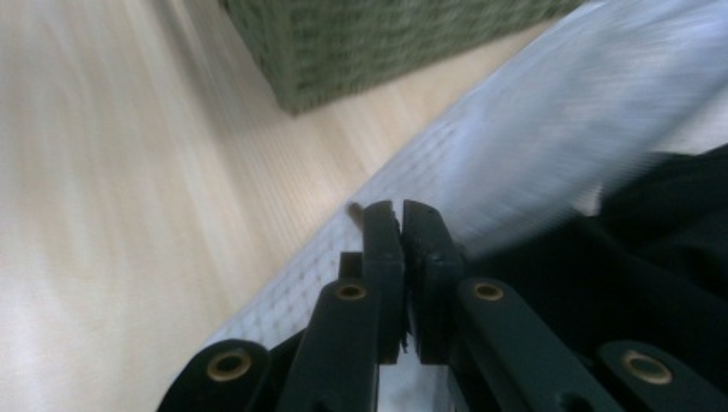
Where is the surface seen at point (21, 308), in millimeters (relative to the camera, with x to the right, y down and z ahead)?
(-137, 41, 148)

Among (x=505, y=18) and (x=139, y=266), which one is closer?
(x=139, y=266)

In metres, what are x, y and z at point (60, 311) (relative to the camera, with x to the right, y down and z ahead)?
(-0.122, 0.043, 0.149)

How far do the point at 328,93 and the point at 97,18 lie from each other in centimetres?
14.7

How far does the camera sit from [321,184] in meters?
0.181

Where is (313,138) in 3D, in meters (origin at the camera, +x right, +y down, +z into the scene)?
(-0.026, -0.035, 0.192)

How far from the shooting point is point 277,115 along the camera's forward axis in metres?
0.196

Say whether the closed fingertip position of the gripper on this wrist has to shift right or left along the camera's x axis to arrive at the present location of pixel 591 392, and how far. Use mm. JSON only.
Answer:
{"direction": "right", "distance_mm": 20}

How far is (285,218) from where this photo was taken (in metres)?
0.172

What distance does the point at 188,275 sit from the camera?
0.519 feet

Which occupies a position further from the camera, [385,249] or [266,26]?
[266,26]

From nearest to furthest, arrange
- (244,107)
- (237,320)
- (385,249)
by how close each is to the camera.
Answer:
(385,249) < (237,320) < (244,107)

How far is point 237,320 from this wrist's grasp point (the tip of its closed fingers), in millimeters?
82

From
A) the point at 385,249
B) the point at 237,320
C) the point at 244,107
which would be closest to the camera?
the point at 385,249

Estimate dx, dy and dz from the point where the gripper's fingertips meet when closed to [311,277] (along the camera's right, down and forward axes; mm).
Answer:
(-31, 24, 47)

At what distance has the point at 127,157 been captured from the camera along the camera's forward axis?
179mm

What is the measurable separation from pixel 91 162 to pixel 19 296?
64 millimetres

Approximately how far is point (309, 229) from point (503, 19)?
0.169 m

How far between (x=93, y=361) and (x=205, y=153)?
0.098m

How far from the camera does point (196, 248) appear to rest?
16.3 centimetres

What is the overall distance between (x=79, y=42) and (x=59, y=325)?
0.510 feet

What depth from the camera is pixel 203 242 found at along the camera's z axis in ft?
0.540

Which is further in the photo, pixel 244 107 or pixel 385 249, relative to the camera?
pixel 244 107

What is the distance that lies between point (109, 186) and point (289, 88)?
0.095m

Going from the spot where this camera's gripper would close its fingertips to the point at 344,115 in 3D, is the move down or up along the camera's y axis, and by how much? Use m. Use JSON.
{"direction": "up", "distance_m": 0.054}

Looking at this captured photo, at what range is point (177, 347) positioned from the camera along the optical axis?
0.480 ft

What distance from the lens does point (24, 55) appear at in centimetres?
19.9
